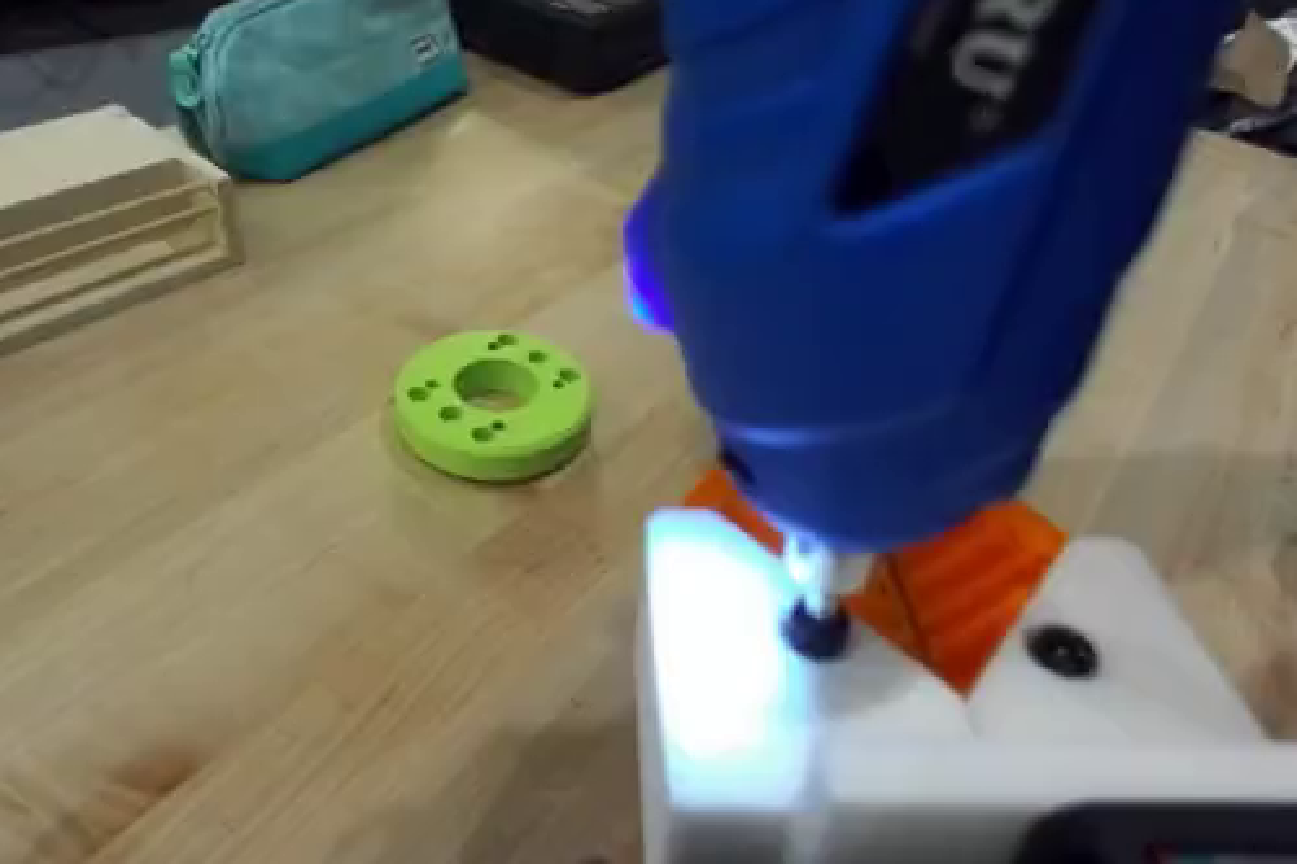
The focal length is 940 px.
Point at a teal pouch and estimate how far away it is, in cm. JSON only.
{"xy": [320, 60], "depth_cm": 59.2}
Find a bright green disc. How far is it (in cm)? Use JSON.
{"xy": [494, 400], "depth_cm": 43.9}
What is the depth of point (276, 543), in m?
0.367
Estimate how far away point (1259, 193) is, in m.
0.735
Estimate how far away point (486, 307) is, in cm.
50.7
